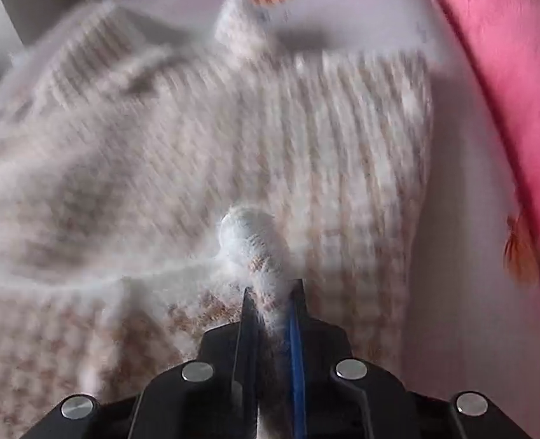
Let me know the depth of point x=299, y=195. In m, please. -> 0.184 meters.
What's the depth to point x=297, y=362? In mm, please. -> 84 millimeters.
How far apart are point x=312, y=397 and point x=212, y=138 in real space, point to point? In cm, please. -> 17.2 centimeters.
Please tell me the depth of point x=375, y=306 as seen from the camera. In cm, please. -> 14.4 centimeters.
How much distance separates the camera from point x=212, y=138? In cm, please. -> 21.9 centimeters.
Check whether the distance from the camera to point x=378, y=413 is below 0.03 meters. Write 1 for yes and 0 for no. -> 0
